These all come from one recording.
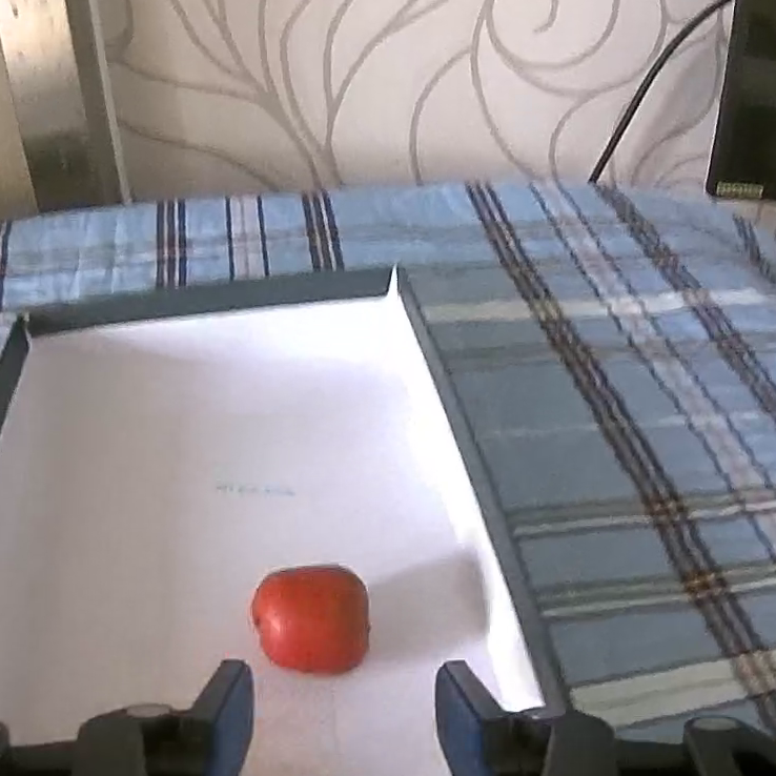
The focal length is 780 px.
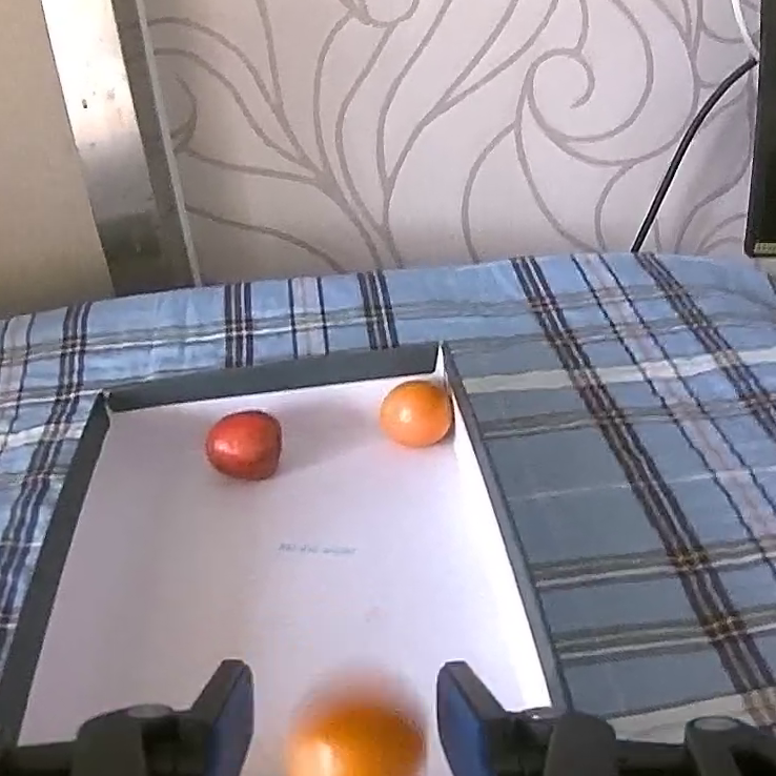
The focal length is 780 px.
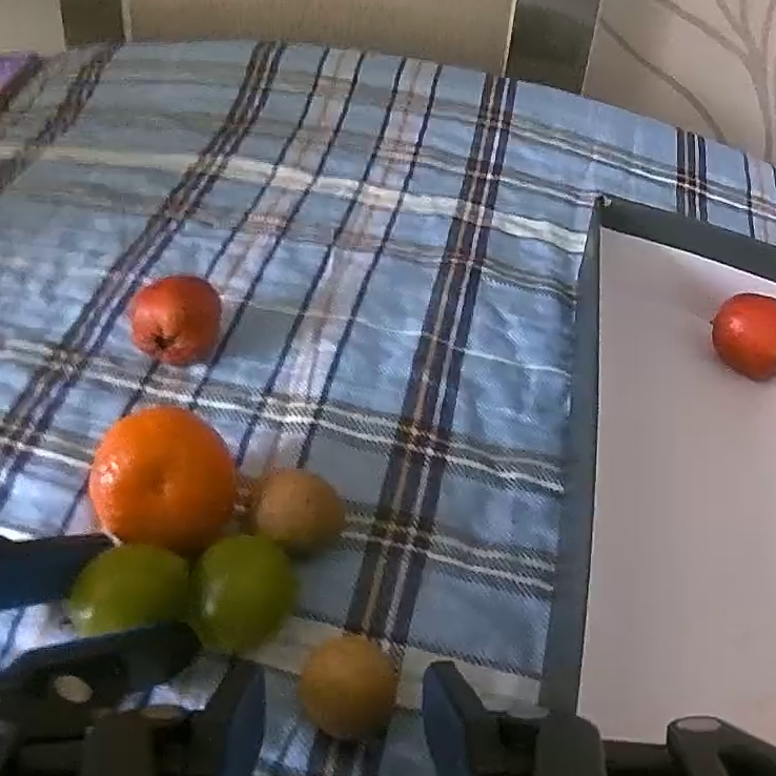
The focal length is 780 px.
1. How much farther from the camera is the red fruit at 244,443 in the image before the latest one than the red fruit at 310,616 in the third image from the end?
12.9 centimeters
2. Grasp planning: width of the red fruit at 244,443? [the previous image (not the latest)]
~3.6 centimeters
